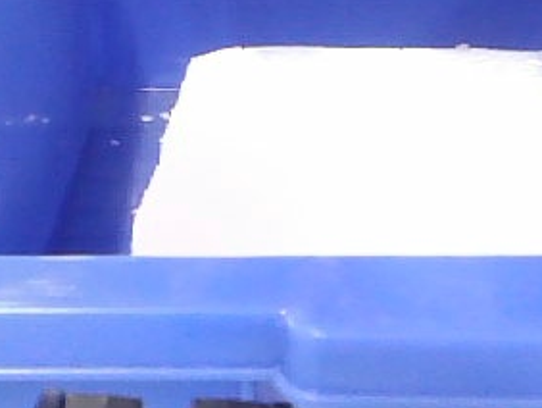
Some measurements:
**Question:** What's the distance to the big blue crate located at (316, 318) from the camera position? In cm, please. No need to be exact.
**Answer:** approximately 14 centimeters

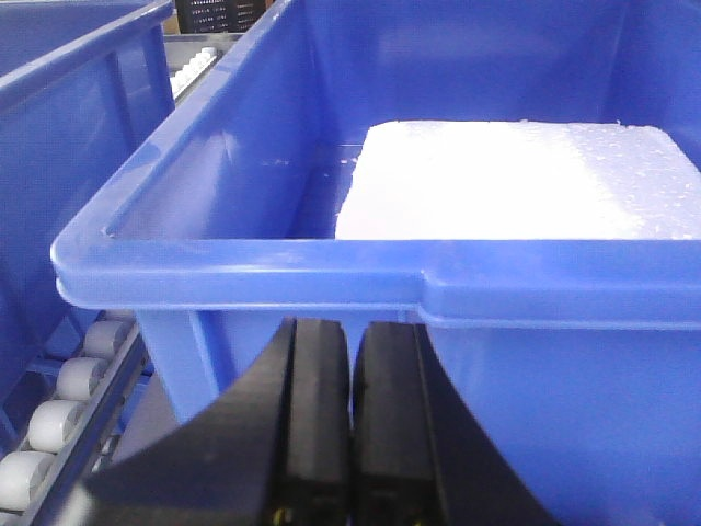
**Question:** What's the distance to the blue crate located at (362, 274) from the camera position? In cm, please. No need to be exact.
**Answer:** approximately 14 centimeters

